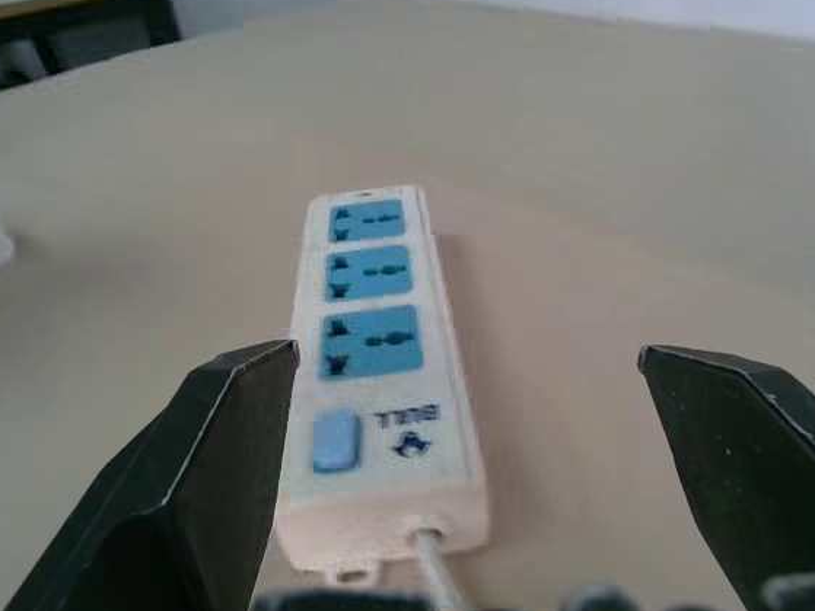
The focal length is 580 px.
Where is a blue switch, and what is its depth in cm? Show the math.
Pixel: (337, 427)
Edge pixels: (314, 441), (359, 441)
Size in pixels = 359 - 314 = 45 px
Physical size ≈ 1.2 cm
Distance = focal length · physical size / size in pixels = 580 · 1.2 / 45 = 15.5 cm
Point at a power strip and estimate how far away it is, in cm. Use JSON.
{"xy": [382, 468], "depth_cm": 15.1}
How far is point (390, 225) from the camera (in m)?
0.257
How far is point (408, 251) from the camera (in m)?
0.238
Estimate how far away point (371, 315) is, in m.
0.205
